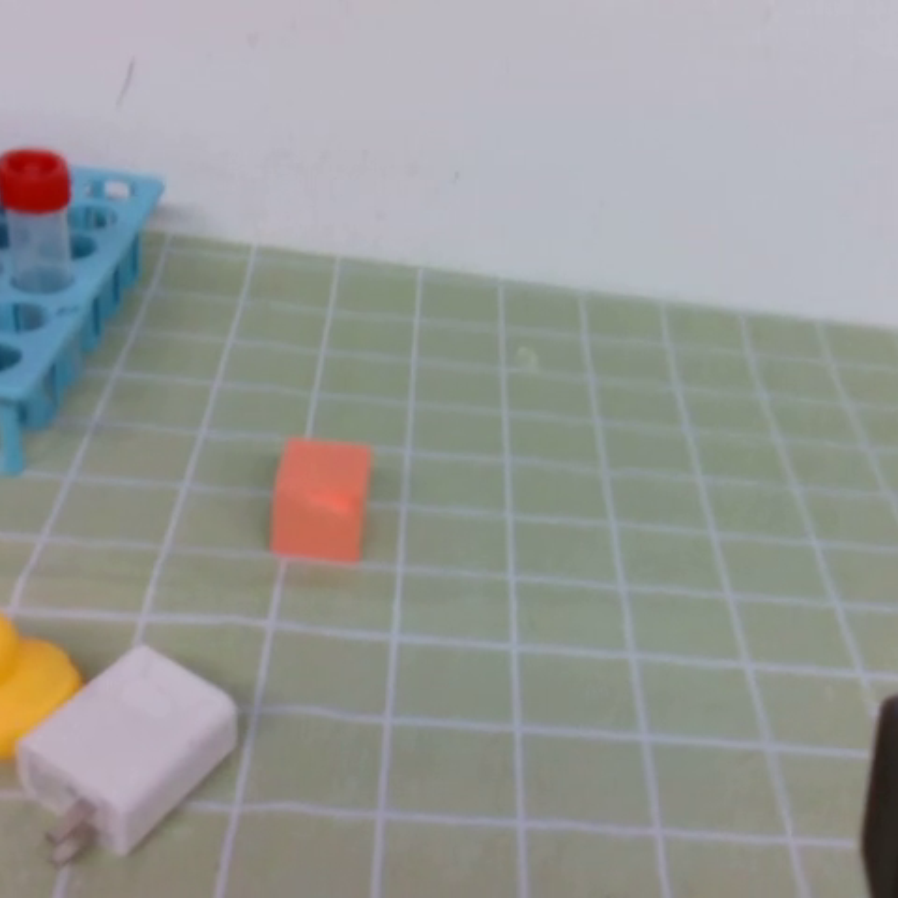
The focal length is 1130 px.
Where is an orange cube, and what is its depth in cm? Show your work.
Location: (320, 498)
Edges: (314, 558), (326, 443)
Apparent size = √((326 - 314)² + (558 - 443)²) = 116 px
Physical size ≈ 5.0 cm
Distance from the camera = focal length · physical size / apparent size = 1130 · 5.0 / 116 = 48.7 cm
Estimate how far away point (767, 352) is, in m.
0.68
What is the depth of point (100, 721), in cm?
37.1
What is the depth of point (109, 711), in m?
0.38
